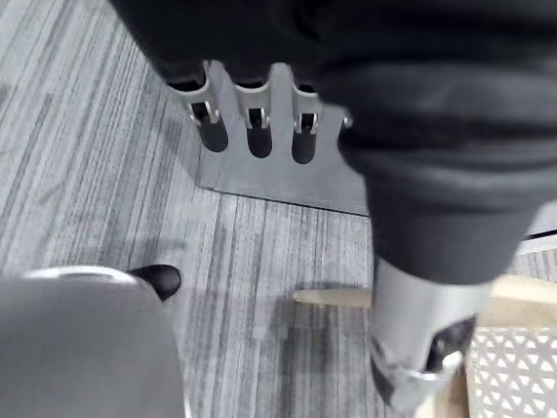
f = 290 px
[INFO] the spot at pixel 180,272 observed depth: 597mm.
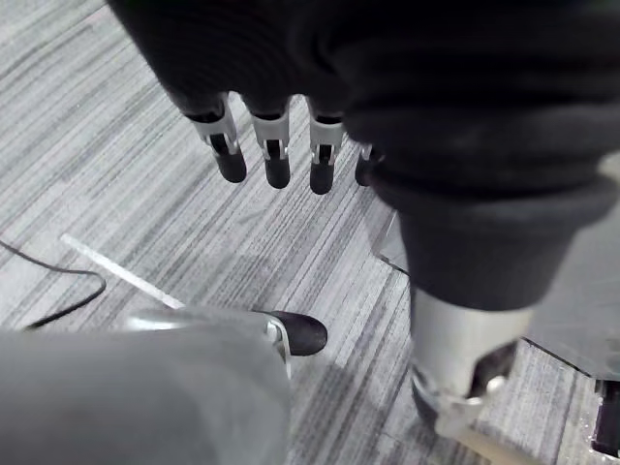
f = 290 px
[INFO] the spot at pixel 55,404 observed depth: 100mm.
